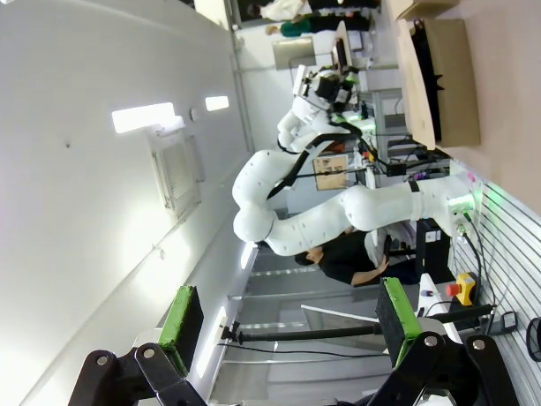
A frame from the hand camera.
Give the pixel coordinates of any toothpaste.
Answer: Not in the image
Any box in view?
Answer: Yes
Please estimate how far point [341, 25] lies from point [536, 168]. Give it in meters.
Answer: 2.12
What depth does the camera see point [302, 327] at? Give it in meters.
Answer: 3.56
